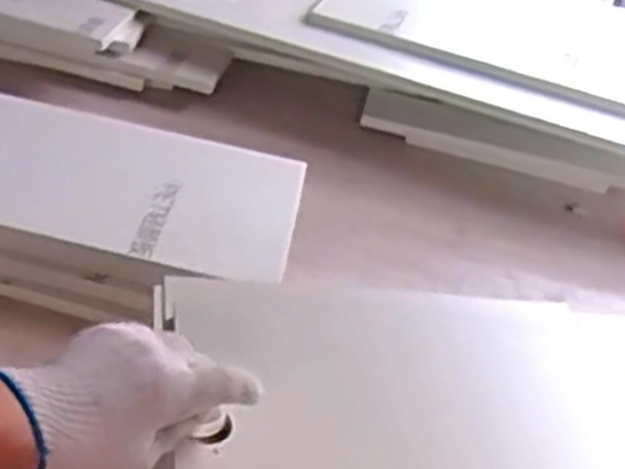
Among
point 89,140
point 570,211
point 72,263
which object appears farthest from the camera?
point 570,211

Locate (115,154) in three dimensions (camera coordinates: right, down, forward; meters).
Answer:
(-0.252, -0.102, 1.164)

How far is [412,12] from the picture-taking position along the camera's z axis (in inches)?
61.17

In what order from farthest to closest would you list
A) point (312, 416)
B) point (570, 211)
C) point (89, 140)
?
point (570, 211) → point (89, 140) → point (312, 416)

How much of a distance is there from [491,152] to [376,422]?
856 mm

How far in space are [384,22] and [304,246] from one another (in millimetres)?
490

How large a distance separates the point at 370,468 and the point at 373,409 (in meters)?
0.046

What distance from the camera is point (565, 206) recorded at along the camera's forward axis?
4.744ft

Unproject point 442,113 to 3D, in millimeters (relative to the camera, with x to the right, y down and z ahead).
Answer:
(204, -193, 1519)

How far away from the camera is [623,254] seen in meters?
1.382

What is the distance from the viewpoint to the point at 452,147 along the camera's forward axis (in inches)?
59.42

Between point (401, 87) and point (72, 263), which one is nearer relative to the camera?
point (72, 263)

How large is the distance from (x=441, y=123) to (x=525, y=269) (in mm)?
303

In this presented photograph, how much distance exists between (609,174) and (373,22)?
0.448 m

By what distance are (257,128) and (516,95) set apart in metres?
0.399

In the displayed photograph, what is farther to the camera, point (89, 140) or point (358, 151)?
point (358, 151)

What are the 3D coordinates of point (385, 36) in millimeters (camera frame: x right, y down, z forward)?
(117, -321, 1531)

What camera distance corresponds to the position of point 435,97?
1515 millimetres

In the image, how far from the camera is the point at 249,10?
1.546 metres

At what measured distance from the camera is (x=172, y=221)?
109.5 centimetres

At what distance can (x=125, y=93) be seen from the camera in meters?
1.461

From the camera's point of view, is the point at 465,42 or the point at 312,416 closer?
the point at 312,416

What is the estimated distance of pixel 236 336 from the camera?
714mm
